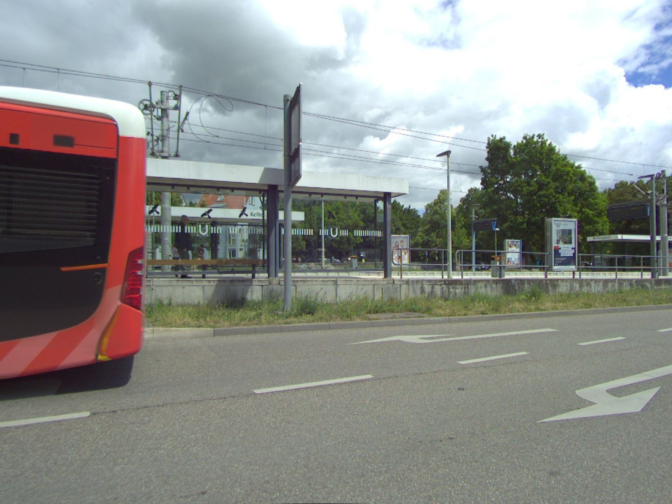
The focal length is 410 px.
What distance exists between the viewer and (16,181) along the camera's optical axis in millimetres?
3943

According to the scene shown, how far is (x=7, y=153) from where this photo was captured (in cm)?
383

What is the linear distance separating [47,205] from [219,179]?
657cm

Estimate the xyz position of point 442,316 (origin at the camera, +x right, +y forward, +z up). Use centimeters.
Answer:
(241, 941, -141)

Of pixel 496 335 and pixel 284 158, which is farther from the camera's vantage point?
pixel 284 158

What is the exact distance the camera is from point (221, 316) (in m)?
8.29

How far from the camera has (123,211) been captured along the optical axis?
4.26 metres

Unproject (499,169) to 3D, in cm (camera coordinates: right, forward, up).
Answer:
(1674, 4308, 818)

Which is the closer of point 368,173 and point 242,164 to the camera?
point 242,164

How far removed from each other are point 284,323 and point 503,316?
18.1 feet

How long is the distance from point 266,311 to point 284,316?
1.58 ft

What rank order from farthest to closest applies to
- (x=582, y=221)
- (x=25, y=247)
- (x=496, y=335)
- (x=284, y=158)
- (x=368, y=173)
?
1. (x=582, y=221)
2. (x=368, y=173)
3. (x=284, y=158)
4. (x=496, y=335)
5. (x=25, y=247)

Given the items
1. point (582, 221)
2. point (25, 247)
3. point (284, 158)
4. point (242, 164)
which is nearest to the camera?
point (25, 247)

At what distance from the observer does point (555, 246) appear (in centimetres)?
1541

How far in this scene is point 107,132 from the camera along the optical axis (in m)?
4.20

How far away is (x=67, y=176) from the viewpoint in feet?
13.5

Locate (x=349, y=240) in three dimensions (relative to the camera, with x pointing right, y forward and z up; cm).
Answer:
(158, 4848, 125)

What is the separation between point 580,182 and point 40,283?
157ft

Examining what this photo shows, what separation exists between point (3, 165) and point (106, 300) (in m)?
1.57

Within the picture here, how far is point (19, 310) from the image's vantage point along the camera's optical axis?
3.87 m

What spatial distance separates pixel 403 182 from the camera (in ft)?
41.0

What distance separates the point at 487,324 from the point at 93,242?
7.68 m

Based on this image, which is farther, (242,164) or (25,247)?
(242,164)
